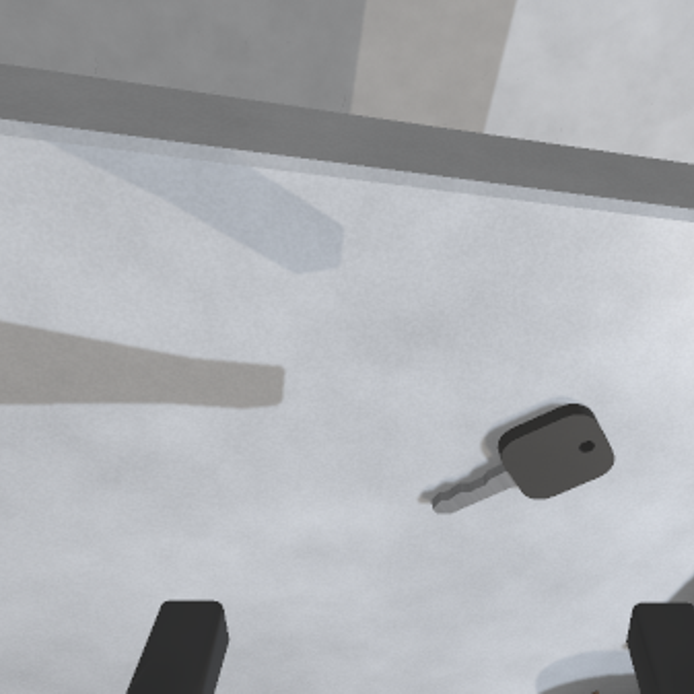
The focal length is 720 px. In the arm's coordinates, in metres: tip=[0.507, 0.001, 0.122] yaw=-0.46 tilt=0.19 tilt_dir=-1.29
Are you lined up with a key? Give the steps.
Key: pixel (540, 460)
Spot straight below the gripper: (399, 405)
Offset right in the image ≈ 0.033 m
Offset up in the image ≈ -0.018 m
Image right, in the arm's axes = (cos(yaw), sin(yaw)) = (cos(-0.46), sin(-0.46)) = (0.896, -0.444)
Image up, in the arm's axes = (-sin(yaw), cos(yaw)) = (0.444, 0.896)
Move = offset right × image right + offset up × image up = 0.033 × (0.896, -0.444) + (-0.018) × (0.444, 0.896) = (0.022, -0.031) m
Goal = tip + move = (0.507, 0.001) + (0.022, -0.031) = (0.529, -0.030) m
Length of the move = √(0.022² + (-0.031)²) = 0.038 m
Lined up (within 0.02 m)? 0.038 ≥ 0.02, so no
